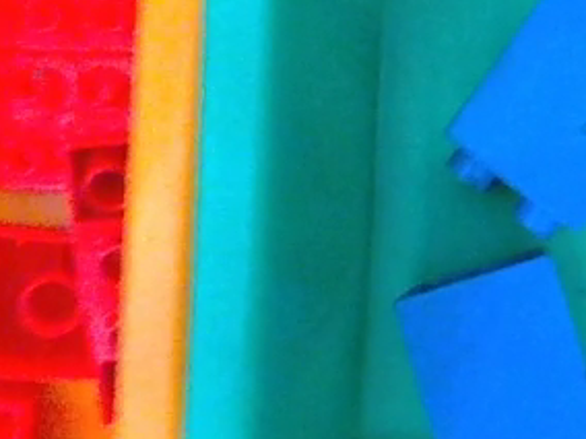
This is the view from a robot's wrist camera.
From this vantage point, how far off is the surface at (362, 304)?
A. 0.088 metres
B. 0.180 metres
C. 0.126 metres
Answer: B
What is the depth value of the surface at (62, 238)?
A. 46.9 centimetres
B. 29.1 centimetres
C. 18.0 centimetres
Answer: C
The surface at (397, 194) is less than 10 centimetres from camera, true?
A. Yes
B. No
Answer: B
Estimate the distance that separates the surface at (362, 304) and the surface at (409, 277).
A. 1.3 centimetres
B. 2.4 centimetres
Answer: A
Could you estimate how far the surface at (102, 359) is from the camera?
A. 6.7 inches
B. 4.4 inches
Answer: A
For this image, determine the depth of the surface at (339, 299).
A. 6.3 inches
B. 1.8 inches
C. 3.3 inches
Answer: A
